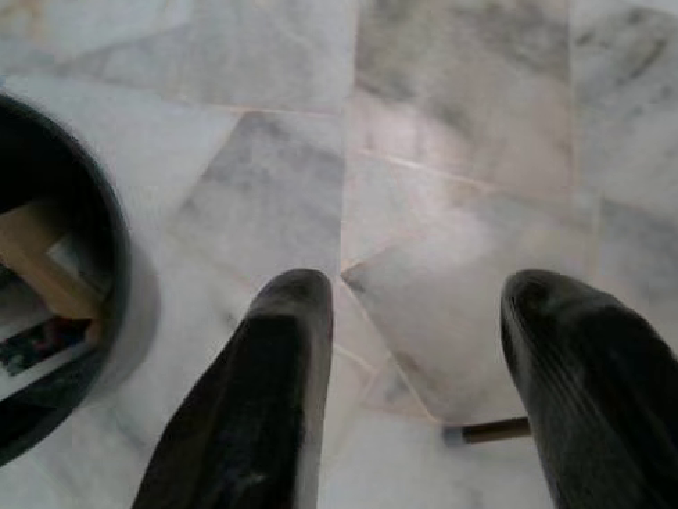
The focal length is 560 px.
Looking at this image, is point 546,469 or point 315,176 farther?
point 315,176

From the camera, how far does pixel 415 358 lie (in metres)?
0.70

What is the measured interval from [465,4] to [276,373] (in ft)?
2.72

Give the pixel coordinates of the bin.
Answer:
(104, 217)

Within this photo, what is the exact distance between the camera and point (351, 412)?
2.251ft

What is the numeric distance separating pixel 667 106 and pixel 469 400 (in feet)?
1.71

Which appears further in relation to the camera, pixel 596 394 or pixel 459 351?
pixel 459 351

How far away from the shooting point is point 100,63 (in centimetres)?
71.9

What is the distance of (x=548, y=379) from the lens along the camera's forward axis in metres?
0.08

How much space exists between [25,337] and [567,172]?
680 millimetres

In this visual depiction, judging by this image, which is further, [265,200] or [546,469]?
[265,200]

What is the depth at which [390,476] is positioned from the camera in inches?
26.79

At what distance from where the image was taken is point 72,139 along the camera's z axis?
43.2 cm

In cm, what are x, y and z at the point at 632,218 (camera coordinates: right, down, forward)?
(41.0, -5.1, 78.3)

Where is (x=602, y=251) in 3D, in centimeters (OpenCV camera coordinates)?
(35.8, -0.4, 76.4)

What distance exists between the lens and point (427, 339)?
70.9cm

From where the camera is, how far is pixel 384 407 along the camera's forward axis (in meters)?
0.69

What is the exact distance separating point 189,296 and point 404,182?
30.8 cm
